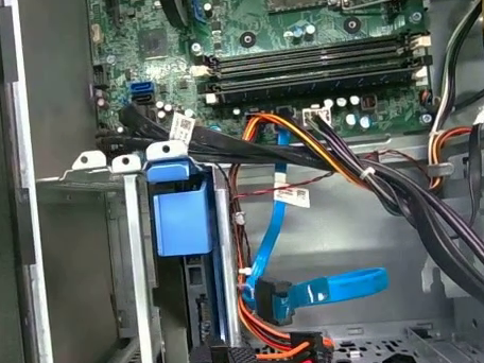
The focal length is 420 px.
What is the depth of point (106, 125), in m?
0.319
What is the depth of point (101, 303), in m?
0.302
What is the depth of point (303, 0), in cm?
30.5
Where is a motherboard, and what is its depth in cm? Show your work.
Position in the image: (218, 34)
Edges: (91, 40), (429, 40)
Apparent span = 429 - 91 = 338 px
True span: about 24.0 cm
Depth = focal length * true span / apparent span = 420 * 24.0 / 338 = 29.8 cm
